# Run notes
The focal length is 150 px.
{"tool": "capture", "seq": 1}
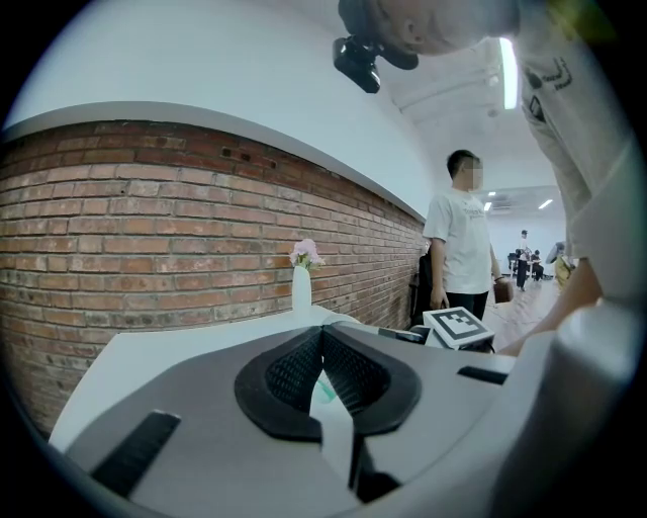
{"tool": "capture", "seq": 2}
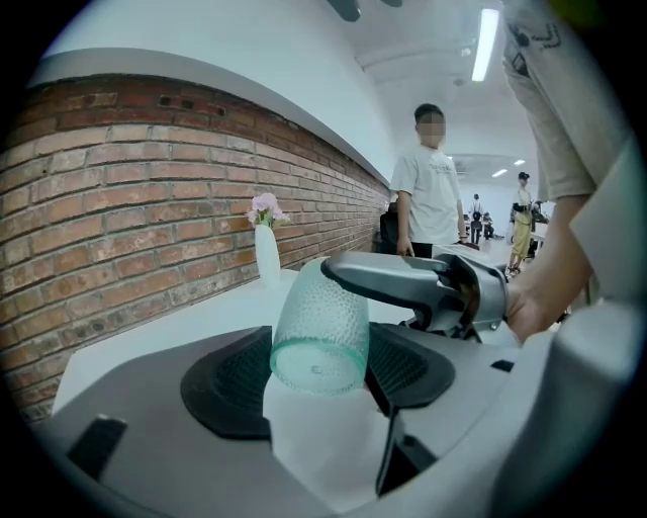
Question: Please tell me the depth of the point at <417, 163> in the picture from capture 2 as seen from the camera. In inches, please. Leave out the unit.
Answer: 27.2

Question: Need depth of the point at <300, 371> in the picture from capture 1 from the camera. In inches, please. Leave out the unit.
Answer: 3.1

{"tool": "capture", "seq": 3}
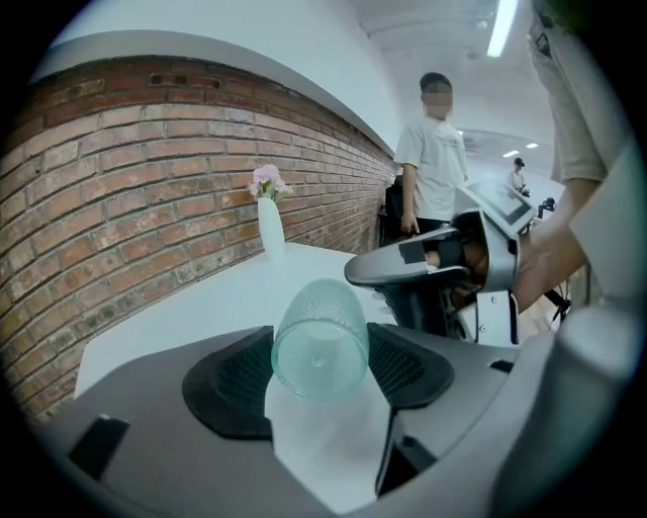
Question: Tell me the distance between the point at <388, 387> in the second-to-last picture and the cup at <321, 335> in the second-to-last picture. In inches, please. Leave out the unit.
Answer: 1.9

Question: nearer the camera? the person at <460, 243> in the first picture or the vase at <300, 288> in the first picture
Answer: vase

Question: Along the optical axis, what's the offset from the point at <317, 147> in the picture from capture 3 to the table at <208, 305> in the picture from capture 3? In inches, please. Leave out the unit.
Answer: -15.7

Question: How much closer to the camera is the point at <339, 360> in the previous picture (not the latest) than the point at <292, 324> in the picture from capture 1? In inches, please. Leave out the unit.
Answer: 17.1

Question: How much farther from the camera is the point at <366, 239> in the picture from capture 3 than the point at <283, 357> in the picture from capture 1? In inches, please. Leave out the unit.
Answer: 56.2

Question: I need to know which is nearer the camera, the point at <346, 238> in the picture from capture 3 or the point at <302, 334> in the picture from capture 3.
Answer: point at <302, 334> in the picture from capture 3

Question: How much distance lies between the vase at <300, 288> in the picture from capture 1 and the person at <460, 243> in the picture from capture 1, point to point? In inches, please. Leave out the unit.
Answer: 33.6

